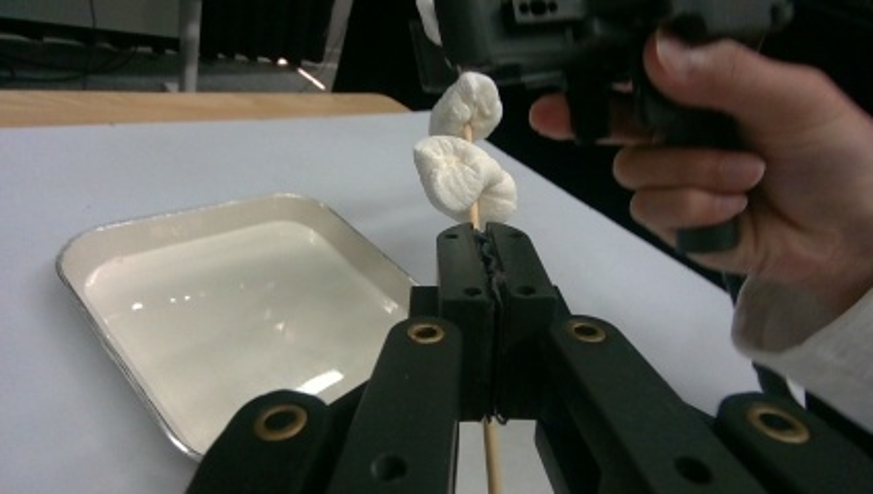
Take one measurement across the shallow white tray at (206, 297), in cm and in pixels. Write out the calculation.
True span ≈ 15.0 cm
Opposite edges: (113, 359), (372, 243)
Apparent span = sqrt((372 - 113)^2 + (359 - 243)^2) = 284 px
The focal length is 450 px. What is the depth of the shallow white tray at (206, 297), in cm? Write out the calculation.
Distance from the camera = focal length * true span / apparent span = 450 * 15.0 / 284 = 23.8 cm
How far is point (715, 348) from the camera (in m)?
0.379
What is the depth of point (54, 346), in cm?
18.5
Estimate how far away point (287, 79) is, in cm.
219.6
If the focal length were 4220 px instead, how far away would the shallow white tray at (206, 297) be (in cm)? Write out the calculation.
Distance from the camera = focal length * true span / apparent span = 4220 * 15.0 / 284 = 222.9 cm
